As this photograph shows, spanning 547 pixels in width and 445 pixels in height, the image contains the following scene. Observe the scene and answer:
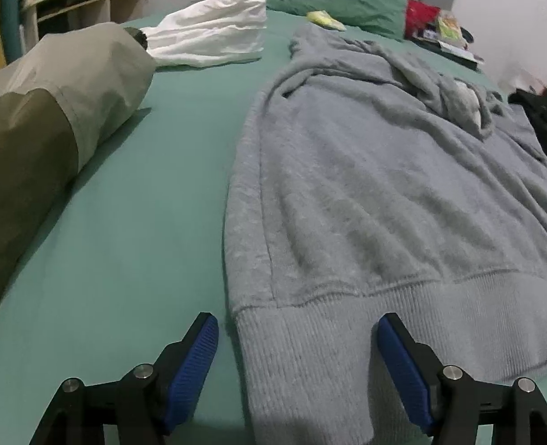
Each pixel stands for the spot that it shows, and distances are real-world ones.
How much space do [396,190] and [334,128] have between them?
0.085 m

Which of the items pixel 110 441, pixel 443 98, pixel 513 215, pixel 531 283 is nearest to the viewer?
pixel 110 441

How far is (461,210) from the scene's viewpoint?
155 mm

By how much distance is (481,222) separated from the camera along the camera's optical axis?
0.153 meters

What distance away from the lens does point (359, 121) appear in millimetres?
241

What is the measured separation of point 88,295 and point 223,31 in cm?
35.2

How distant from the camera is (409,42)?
2.918ft

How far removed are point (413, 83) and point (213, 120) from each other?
0.295 m

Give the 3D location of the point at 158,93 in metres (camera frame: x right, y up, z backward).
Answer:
(-0.133, 0.147, -0.272)

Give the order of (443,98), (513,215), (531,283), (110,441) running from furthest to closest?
(443,98)
(513,215)
(531,283)
(110,441)

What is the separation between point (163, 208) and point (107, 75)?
0.381 feet

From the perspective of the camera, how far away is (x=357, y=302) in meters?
0.114

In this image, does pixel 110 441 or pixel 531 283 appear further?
pixel 531 283

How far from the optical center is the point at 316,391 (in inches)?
3.48

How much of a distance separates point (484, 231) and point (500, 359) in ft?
0.281

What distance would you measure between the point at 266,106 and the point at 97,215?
0.166 meters

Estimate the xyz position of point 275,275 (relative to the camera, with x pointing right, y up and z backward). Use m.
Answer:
(0.001, -0.024, -0.123)

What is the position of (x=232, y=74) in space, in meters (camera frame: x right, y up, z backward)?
(-0.056, 0.189, -0.317)

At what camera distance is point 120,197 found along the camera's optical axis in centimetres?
16.5

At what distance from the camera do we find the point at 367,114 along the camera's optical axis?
0.826 feet

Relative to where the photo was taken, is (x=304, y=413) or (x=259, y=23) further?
(x=259, y=23)

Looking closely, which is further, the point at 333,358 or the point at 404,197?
the point at 404,197

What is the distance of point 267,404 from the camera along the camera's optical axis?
0.085 m
